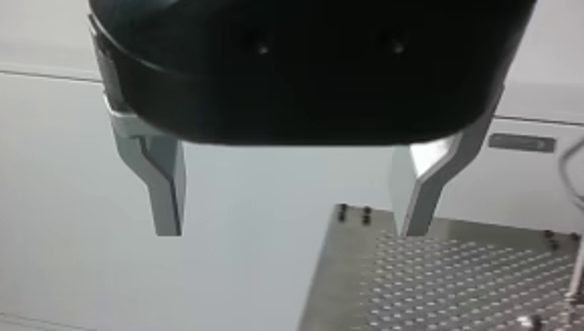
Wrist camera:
The spot at pixel 566,85 or the spot at pixel 376,93: which one is nearer the camera?
A) the spot at pixel 376,93 B) the spot at pixel 566,85
A) the spot at pixel 376,93
I want to know how far the spot at pixel 211,154 is from the camera.
A) 0.76 meters B) 1.33 meters C) 0.43 meters D) 2.33 meters
B) 1.33 meters
Work out how far the spot at pixel 174,301 is from the camera's viewpoint.
A) 3.07 meters B) 1.49 meters C) 6.33 meters
B) 1.49 meters
What is the distance between the camera and the spot at pixel 548,283?
A) 0.65 meters B) 0.25 meters C) 0.40 meters
A) 0.65 meters
Please verify whether the lens is less than 2 meters from the spot at pixel 530,109.
A) No B) Yes
B) Yes
Work out how far the spot at pixel 566,85 is from the spot at pixel 376,93.
A) 1.46 meters B) 2.69 meters
A) 1.46 meters
